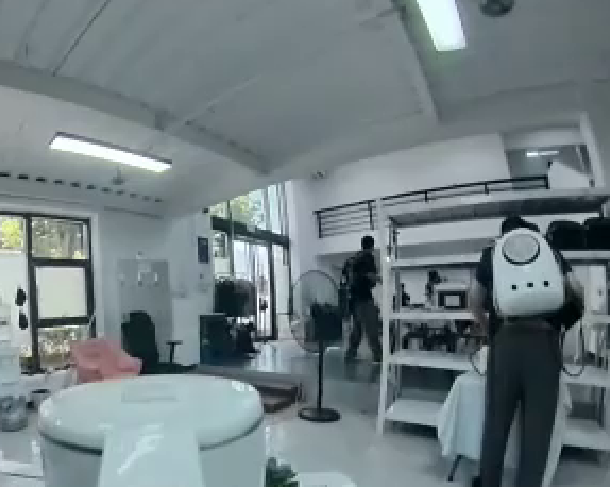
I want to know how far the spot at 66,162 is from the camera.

3.00 meters

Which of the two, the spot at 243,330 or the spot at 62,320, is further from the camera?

The spot at 243,330

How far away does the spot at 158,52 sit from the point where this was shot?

2.08 meters

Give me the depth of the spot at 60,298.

3.34 meters

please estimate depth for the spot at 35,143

2.47 meters

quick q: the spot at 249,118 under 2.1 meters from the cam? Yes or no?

No

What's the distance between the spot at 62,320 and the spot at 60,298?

0.30 meters

